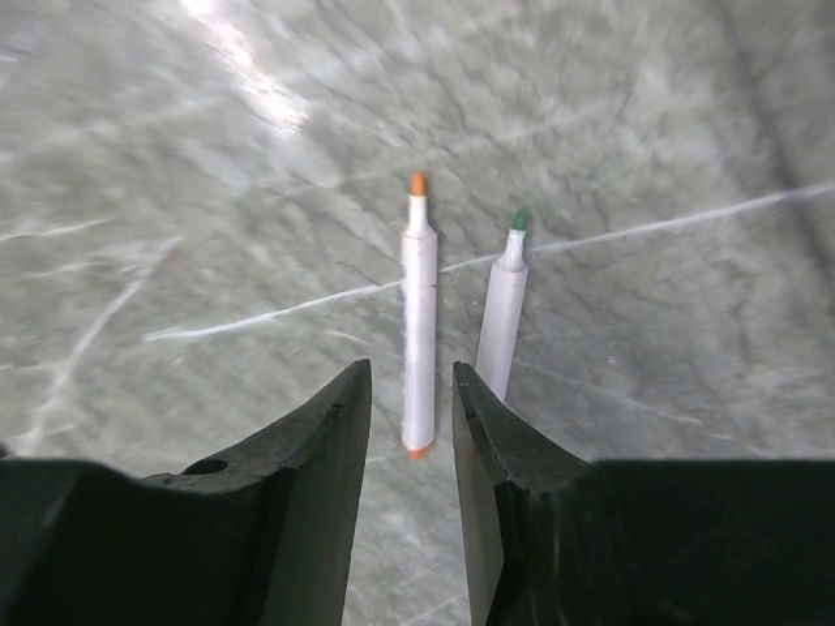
- Distance, please: fingertips to the orange-tipped pen at (419, 181). Answer in m. Number only.
= 0.066
